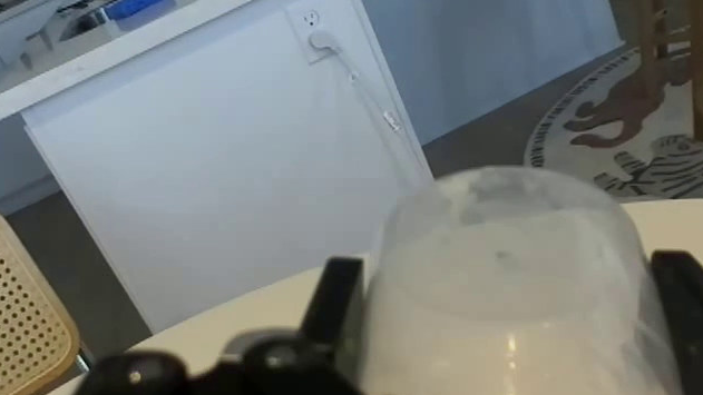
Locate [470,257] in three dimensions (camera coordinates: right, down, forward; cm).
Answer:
(2.2, 1.1, 15.2)

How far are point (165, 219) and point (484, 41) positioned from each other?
5.837 feet

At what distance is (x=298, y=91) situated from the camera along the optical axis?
153.1cm

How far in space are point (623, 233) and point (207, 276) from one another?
1492 mm

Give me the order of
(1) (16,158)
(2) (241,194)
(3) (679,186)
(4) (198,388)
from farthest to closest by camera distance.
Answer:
(1) (16,158), (3) (679,186), (2) (241,194), (4) (198,388)

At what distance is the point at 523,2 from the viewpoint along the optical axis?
2.986m

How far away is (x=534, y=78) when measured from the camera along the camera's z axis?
308.8 centimetres

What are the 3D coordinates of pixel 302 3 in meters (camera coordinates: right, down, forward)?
(-0.090, -0.356, 1.502)

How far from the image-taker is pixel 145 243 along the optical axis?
5.150 feet

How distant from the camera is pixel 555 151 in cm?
254.2

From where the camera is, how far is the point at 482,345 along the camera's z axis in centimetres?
13.6

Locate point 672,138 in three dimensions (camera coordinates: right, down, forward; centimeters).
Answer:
(90.3, -16.6, 230.5)

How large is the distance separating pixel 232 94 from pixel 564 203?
1.384 meters

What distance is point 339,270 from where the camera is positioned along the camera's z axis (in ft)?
0.502

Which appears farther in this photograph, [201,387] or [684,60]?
[684,60]

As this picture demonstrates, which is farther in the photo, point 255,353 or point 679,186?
point 679,186

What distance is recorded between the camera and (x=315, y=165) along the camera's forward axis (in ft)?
5.165

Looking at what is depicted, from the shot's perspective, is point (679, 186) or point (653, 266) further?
point (679, 186)

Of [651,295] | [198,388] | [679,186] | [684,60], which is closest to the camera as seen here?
[198,388]

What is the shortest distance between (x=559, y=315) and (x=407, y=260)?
0.031 metres

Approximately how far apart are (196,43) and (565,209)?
1.382 metres

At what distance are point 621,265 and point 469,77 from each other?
293.8 centimetres

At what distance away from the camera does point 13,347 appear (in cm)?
113.5
